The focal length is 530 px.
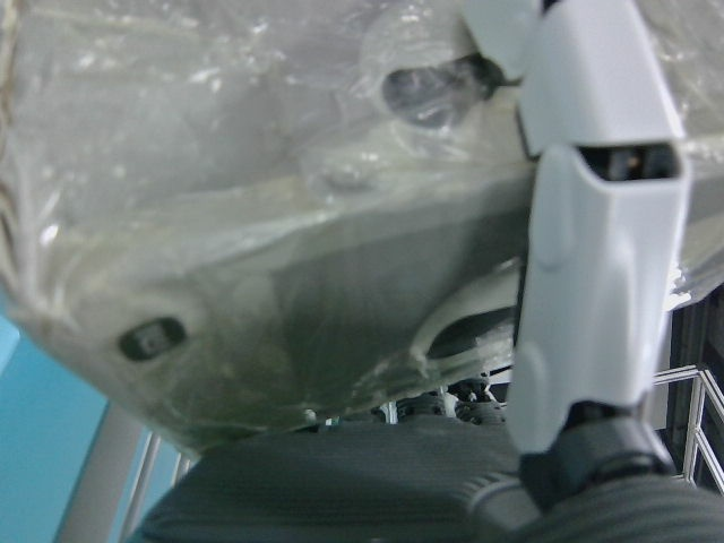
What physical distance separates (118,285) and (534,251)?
0.060m

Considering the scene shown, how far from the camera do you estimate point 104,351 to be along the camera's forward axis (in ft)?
0.268

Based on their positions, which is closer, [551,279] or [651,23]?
[551,279]

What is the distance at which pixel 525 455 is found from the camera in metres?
0.077

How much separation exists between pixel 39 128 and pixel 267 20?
53mm

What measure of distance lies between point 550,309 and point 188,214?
56 mm

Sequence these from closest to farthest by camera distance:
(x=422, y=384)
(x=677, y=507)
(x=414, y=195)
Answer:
(x=677, y=507) → (x=414, y=195) → (x=422, y=384)

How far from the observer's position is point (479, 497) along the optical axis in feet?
0.260

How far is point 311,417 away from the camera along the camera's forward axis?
0.436 feet

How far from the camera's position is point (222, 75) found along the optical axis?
10.2 centimetres

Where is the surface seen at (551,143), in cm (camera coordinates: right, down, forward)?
(2.5, -1.8, 7.1)

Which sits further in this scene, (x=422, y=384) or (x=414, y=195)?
(x=422, y=384)

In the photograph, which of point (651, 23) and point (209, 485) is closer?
point (209, 485)

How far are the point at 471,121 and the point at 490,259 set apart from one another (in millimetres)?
25

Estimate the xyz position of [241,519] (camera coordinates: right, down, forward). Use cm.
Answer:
(-1.8, 3.6, 7.8)

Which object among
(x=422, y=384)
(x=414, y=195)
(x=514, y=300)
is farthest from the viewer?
(x=422, y=384)

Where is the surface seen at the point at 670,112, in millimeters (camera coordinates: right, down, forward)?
(39, -21, 67)

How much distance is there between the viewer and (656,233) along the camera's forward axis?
2.62 inches

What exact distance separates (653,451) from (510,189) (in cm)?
4.3

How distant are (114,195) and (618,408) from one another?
0.082 meters

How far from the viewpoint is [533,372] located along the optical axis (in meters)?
0.074

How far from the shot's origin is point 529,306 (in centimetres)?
7.5

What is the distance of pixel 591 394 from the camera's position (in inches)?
2.72
